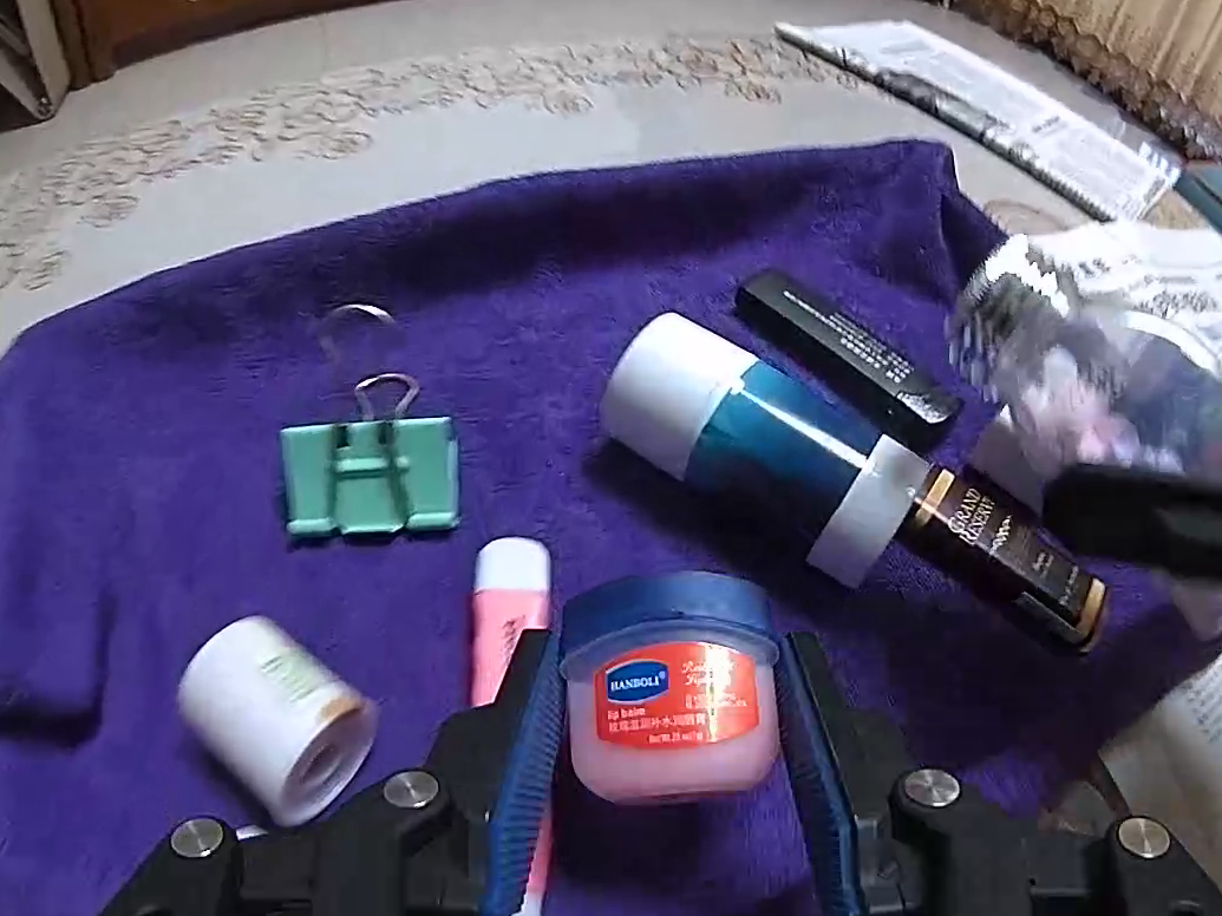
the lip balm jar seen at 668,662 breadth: 3.2 cm
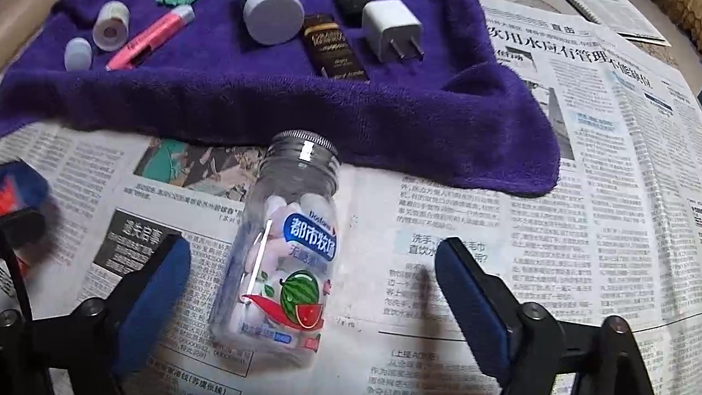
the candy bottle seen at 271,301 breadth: 3.3 cm
